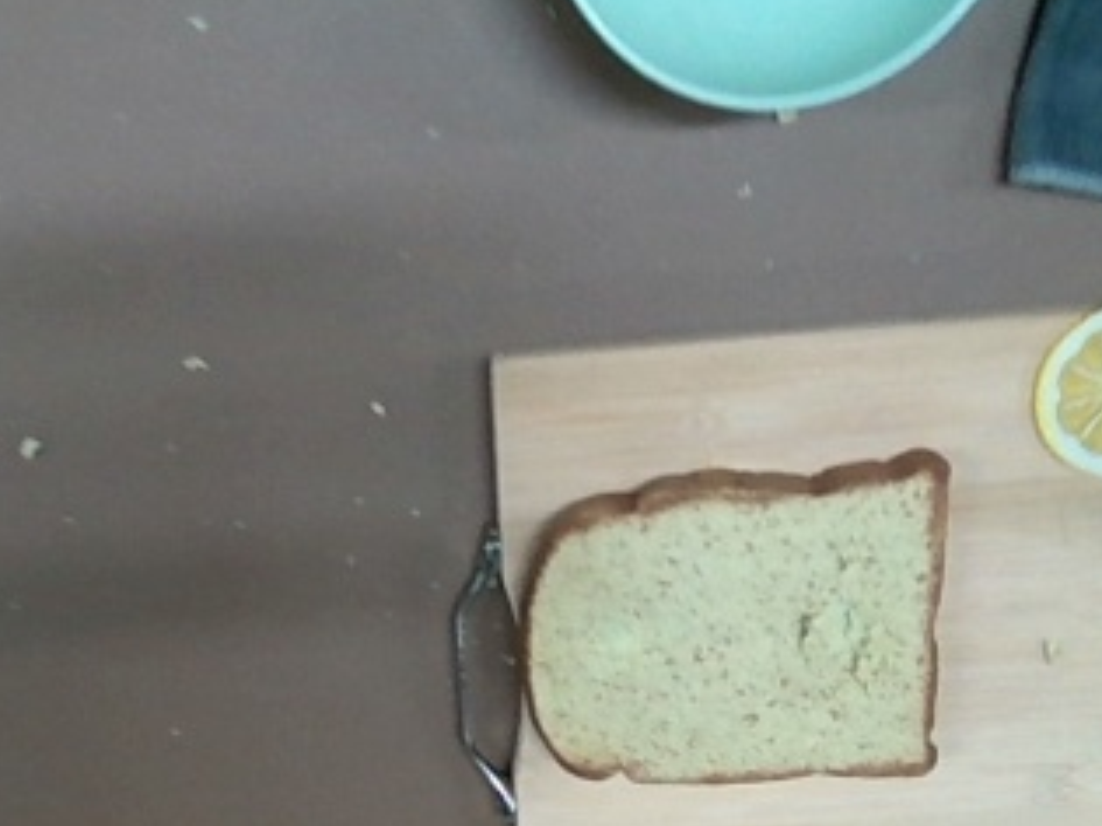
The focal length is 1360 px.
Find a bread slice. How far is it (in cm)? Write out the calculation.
Position in the image: (725, 624)
Endpoints: (521, 629), (937, 611)
Apparent size = √((937 - 521)² + (629 - 611)²) = 416 px
Physical size ≈ 14.2 cm
Depth = focal length × physical size / apparent size = 1360 × 14.2 / 416 = 46.4 cm
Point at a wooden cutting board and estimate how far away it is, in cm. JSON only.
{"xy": [1075, 572], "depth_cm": 46.9}
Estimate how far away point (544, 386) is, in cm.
45.0
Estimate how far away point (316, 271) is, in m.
0.452
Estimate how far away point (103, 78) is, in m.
0.432
